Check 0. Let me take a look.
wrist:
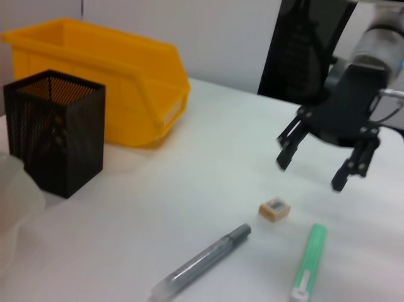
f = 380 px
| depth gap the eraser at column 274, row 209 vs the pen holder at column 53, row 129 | 6.1 cm. |
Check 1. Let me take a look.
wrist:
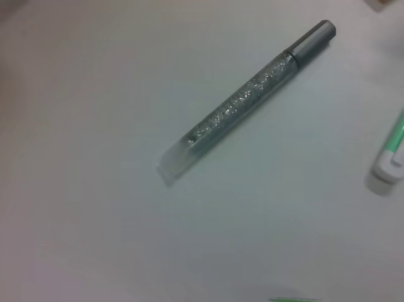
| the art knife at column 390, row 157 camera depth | 20.5 cm. |
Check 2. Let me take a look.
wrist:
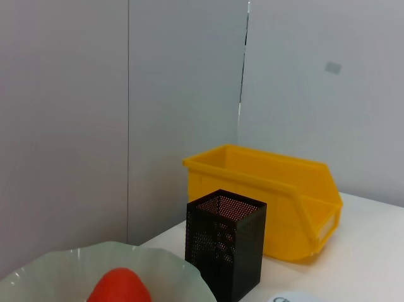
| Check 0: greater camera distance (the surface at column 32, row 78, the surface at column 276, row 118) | The surface at column 276, row 118. |
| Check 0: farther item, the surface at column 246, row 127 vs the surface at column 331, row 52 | The surface at column 331, row 52. |
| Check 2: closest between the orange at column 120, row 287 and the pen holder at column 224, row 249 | The orange. |
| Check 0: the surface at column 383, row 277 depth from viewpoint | 38.4 cm. |
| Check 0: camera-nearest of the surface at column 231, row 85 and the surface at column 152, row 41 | The surface at column 152, row 41. |
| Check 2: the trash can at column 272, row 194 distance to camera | 51.7 cm. |
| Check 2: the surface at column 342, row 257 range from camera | 56.3 cm. |
